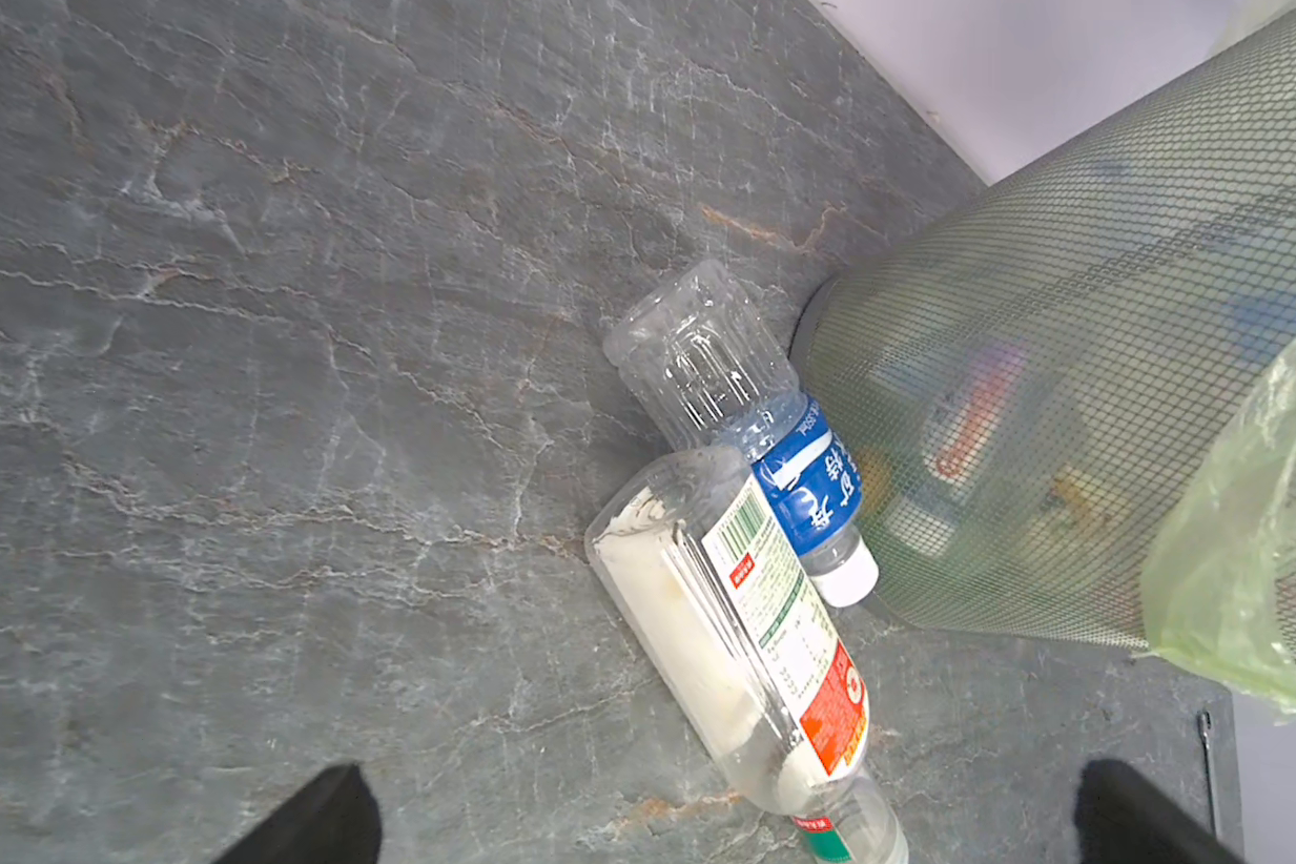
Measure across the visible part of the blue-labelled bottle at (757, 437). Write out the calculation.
Physical size: about 16.5 cm
Edges: (651, 292), (870, 591)
Apparent size = sqrt((870 - 651)^2 + (591 - 292)^2) = 371 px
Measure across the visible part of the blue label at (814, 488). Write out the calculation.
Physical size: about 4.5 cm
Edges: (786, 435), (836, 530)
Apparent size = sqrt((836 - 786)^2 + (530 - 435)^2) = 107 px
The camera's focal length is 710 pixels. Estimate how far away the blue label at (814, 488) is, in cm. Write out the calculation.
Depth = focal length * physical size / apparent size = 710 * 4.5 / 107 = 29.9 cm
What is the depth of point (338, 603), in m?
0.237
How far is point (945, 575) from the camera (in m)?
0.328
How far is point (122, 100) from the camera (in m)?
0.227
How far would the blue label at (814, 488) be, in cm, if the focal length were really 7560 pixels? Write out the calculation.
Depth = focal length * physical size / apparent size = 7560 * 4.5 / 107 = 317.9 cm
